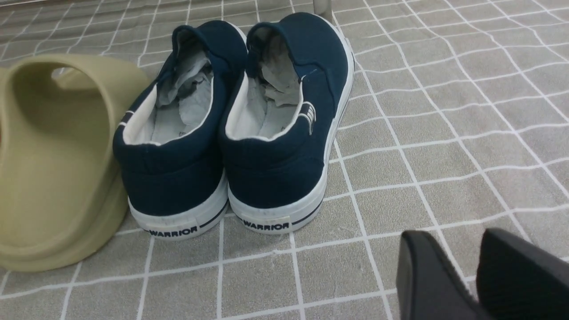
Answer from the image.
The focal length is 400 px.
What's the distance between the olive slide located at <54, 169> and the spot at <77, 279>?
[A] 2.5 centimetres
[B] 4.8 centimetres
[C] 9.3 centimetres
C
Which object, the olive slide located at <54, 169> or the spot at <163, 58>, has more distance to the camera?
[A] the olive slide located at <54, 169>
[B] the spot at <163, 58>
B
Which of the spot at <348, 25> and the spot at <77, 279> is at the front, depth-wise?
[A] the spot at <77, 279>
[B] the spot at <348, 25>
A
what's the real distance the spot at <127, 29> to the spot at <308, 119>
[A] 36.7 centimetres
[B] 16.9 centimetres
[C] 24.9 centimetres
[D] 53.9 centimetres
A
From this vantage point, how far off is the spot at <308, 119>?
[A] 21.6 centimetres
[B] 13.6 centimetres
A
